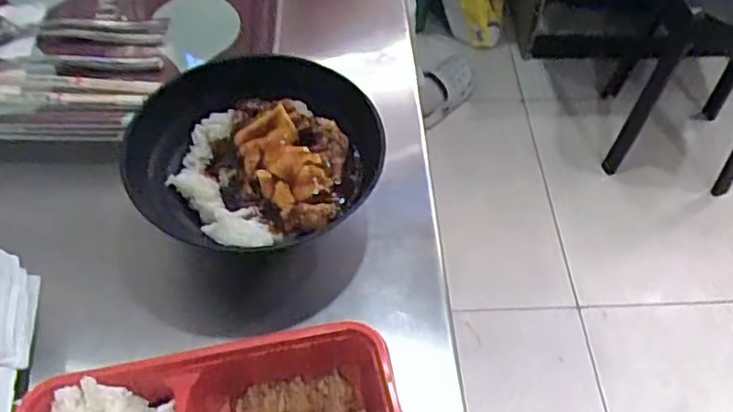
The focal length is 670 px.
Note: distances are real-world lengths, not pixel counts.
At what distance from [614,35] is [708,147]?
35.7 centimetres

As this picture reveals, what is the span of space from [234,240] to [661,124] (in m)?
1.39

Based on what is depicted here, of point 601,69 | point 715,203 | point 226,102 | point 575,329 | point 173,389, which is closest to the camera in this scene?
point 173,389

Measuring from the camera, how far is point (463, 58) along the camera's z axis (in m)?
1.70

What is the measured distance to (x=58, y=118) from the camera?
55.2cm

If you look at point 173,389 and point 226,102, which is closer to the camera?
point 173,389

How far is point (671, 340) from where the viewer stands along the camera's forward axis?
1.32 m

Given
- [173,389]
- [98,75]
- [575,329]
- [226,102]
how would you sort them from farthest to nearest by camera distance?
[575,329] → [98,75] → [226,102] → [173,389]

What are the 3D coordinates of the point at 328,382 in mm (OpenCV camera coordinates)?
(-25, 117, 448)

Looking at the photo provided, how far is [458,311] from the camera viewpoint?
1383mm

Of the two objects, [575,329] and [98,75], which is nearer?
[98,75]

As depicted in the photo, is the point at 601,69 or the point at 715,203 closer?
the point at 715,203

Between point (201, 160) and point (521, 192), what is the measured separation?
1312 mm

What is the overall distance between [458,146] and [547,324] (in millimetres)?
533

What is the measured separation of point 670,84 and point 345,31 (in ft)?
2.60

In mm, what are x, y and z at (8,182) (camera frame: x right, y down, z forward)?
(-310, -21, 584)

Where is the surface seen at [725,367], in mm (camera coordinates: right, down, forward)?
(666, 300, 1250)

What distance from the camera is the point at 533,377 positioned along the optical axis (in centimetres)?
128.1

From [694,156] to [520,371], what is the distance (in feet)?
2.47

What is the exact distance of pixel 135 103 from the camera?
0.56 meters

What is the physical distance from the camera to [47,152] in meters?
0.56

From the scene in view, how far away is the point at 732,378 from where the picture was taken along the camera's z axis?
123.8cm

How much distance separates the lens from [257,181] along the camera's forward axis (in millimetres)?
494
